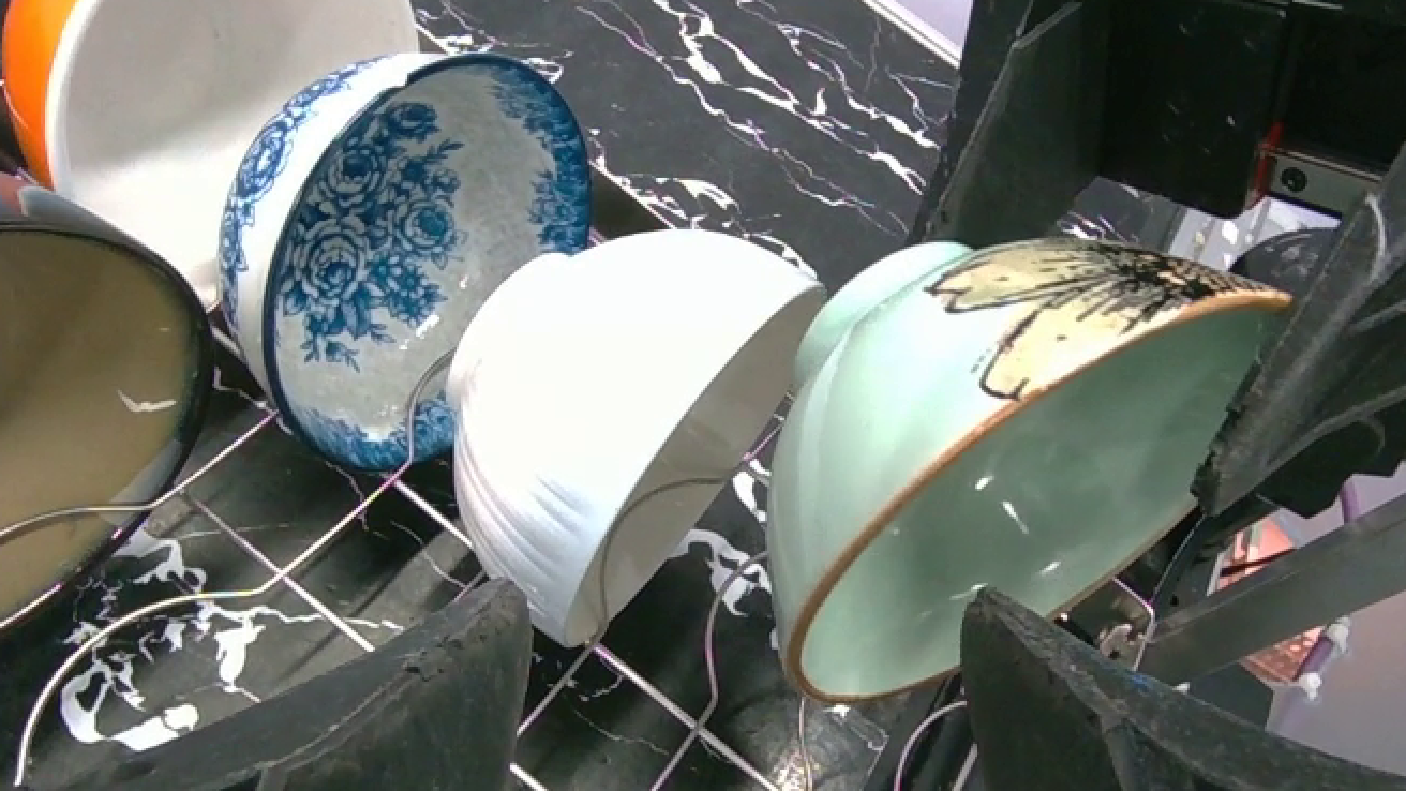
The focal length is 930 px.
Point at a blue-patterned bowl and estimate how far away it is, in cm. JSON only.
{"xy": [410, 185], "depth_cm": 28.2}
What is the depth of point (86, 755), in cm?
25.2
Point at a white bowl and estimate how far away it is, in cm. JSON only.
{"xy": [618, 380], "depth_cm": 19.7}
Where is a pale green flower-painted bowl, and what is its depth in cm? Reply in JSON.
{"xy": [1023, 369], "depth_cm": 13.8}
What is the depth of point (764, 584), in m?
0.349
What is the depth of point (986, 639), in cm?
13.7
